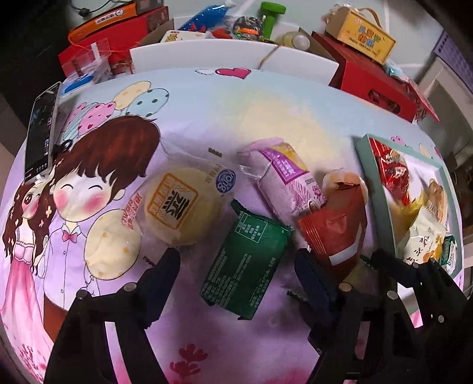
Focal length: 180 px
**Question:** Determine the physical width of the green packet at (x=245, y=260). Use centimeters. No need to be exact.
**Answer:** 4 cm

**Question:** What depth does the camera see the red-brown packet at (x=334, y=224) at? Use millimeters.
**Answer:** 105 mm

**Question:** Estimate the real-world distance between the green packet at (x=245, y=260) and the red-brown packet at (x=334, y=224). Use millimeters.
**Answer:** 63 mm

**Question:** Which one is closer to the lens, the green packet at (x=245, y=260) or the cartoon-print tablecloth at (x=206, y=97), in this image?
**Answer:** the green packet

